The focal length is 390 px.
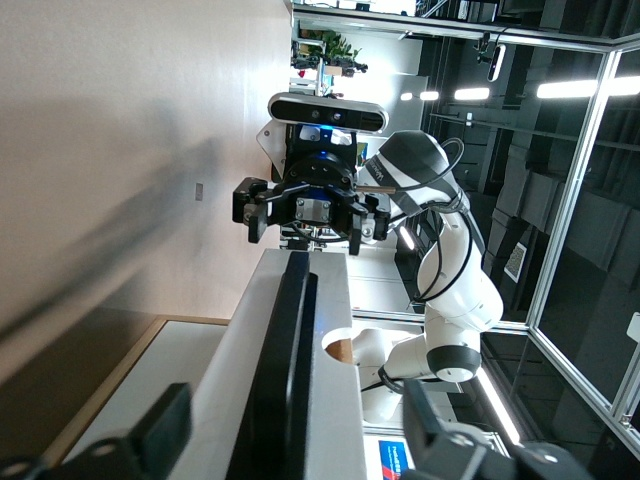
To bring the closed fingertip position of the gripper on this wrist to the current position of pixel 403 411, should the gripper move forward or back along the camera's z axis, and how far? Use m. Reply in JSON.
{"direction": "back", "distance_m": 0.023}

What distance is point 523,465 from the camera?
94 millimetres

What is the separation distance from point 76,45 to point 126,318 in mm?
219

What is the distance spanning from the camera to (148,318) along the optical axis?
0.396 metres

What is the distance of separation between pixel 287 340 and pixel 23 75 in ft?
0.664

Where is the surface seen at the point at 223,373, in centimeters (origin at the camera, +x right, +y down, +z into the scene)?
(-4.9, 6.4, 19.1)

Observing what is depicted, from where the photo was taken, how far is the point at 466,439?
108 millimetres

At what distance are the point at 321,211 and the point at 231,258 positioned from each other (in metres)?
0.449

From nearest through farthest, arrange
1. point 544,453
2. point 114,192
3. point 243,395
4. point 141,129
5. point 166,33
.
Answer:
point 544,453 → point 243,395 → point 114,192 → point 141,129 → point 166,33

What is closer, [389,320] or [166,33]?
[166,33]

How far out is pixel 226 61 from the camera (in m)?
0.612

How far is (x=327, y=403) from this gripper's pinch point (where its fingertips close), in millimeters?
26

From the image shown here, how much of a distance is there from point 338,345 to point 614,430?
1.425 metres

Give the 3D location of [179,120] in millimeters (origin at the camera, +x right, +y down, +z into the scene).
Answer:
(-162, -139, 434)

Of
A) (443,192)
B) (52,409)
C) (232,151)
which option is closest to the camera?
(52,409)

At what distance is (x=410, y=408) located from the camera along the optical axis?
0.431ft

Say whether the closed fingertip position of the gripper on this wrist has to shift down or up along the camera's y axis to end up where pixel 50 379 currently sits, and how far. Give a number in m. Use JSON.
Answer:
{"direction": "down", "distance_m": 0.026}

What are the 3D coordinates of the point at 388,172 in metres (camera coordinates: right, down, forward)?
(0.086, -0.095, 0.513)

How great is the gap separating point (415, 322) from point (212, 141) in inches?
54.12

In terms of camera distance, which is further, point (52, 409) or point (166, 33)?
point (166, 33)

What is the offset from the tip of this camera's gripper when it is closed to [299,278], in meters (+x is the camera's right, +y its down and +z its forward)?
(-0.005, -0.041, 0.082)

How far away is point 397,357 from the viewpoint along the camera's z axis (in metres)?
0.919

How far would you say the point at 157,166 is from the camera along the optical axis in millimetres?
386

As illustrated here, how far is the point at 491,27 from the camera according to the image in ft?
4.447

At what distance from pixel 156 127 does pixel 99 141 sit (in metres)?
0.100

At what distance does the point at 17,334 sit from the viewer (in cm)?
21.8

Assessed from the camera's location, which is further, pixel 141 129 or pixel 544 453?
pixel 141 129
